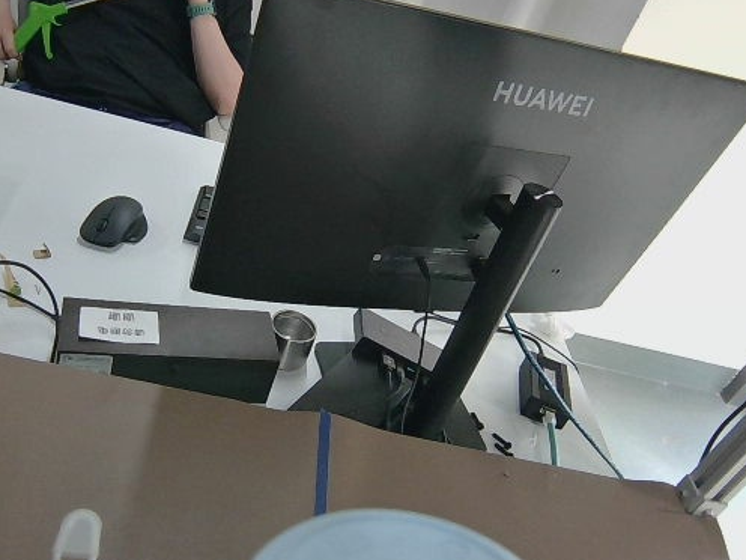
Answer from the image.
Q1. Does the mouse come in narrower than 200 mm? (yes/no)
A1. Yes.

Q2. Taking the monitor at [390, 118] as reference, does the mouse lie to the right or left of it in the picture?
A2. left

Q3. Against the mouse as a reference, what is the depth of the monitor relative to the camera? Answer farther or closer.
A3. closer

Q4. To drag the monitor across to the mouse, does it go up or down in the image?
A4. down

